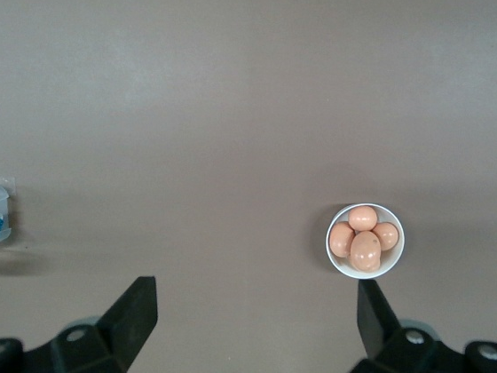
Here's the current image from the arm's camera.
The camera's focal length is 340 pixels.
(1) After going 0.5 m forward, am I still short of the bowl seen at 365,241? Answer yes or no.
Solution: no
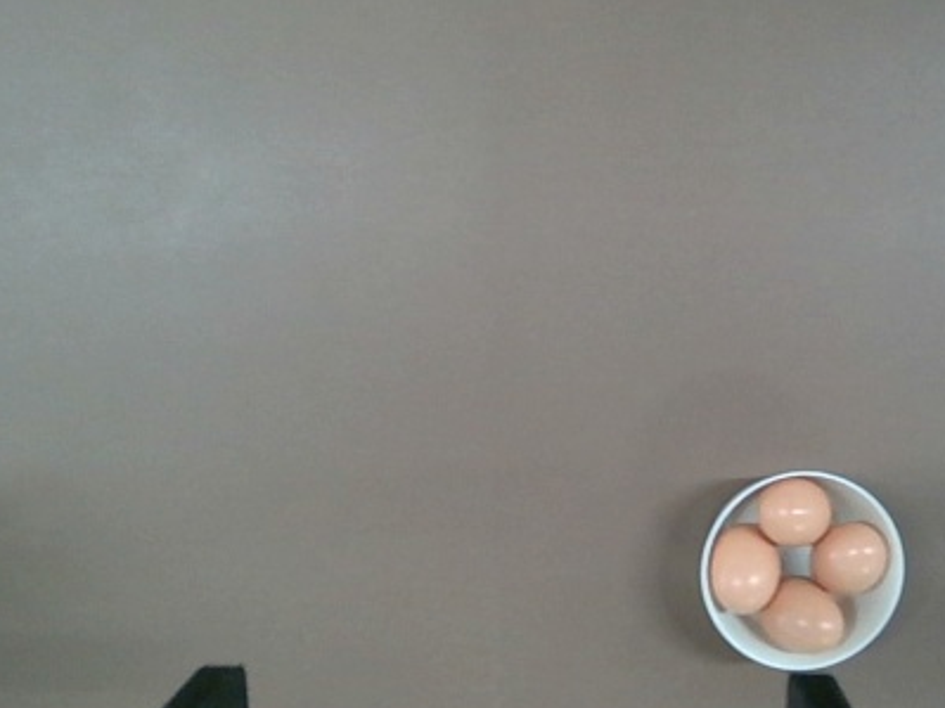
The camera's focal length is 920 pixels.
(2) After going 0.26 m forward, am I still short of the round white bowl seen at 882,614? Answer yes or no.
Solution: yes
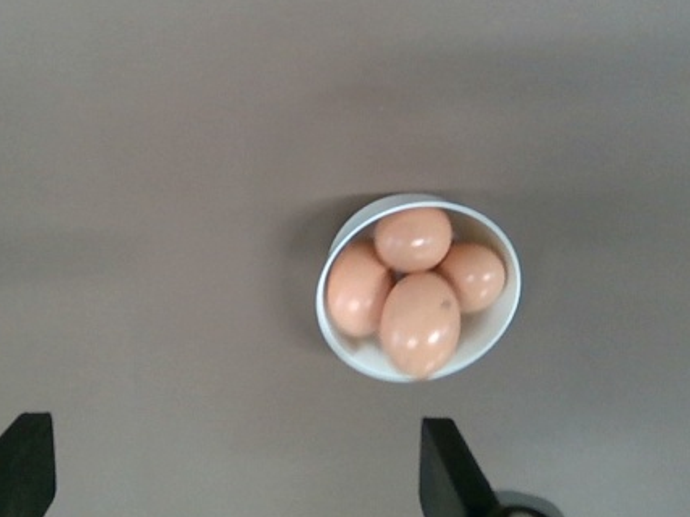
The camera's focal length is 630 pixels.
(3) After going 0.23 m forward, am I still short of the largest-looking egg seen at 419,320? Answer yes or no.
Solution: no
